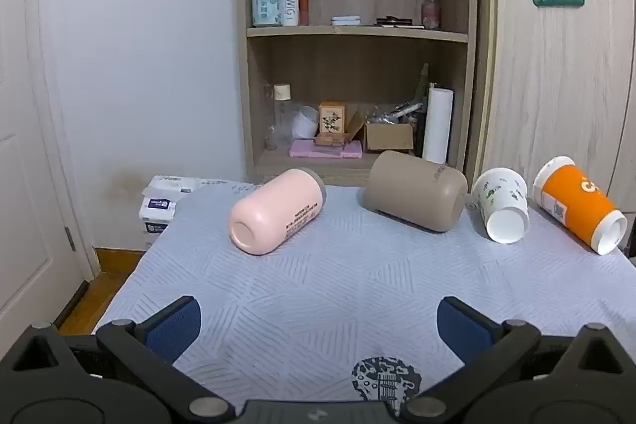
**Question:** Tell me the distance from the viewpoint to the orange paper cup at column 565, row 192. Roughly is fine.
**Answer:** 40cm.

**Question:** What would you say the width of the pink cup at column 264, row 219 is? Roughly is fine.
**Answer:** 6cm.

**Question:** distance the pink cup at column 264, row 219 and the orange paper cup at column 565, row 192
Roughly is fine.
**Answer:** 38cm.

